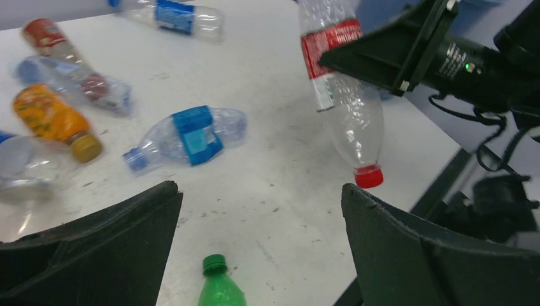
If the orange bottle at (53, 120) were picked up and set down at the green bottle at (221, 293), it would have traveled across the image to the right.
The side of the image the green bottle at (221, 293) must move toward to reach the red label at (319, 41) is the right.
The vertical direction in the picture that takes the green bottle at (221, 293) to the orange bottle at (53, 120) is up.
